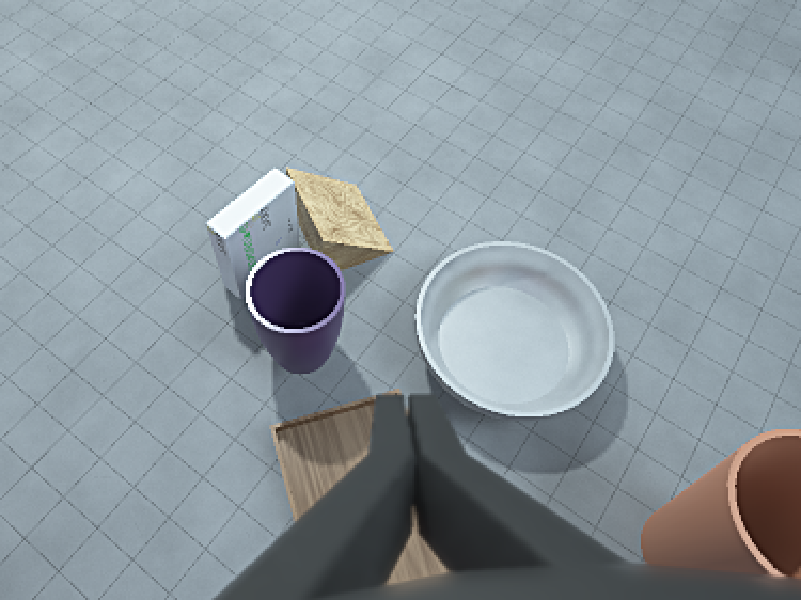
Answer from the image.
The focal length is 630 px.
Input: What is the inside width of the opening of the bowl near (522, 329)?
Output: 4.5 in.
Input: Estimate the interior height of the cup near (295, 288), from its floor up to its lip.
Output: 2.9 in.
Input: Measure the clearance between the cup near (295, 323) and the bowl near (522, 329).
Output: 1.8 in.
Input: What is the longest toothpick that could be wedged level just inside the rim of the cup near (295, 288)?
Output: 2.0 in.
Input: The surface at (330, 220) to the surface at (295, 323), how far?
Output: 2.8 in.
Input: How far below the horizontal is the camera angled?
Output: 60°.
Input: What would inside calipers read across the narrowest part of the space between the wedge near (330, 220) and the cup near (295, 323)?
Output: 1.2 in.
